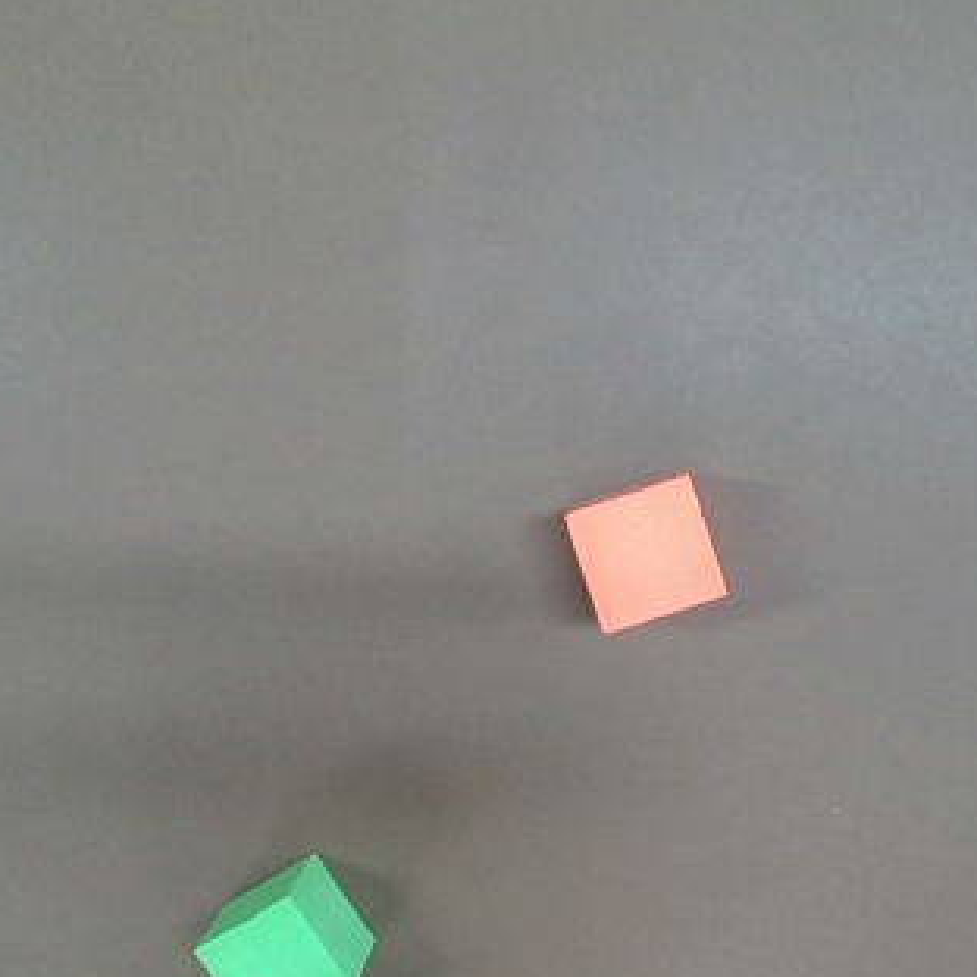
More than 40 mm wide: is that true of the orange cube at (646,555)? (Y/N) Answer: Y
Find the real distance, not the image one, between the orange cube at (646,555) and the green cube at (283,953). (in mm) A rough figure will do. Answer: 272 mm
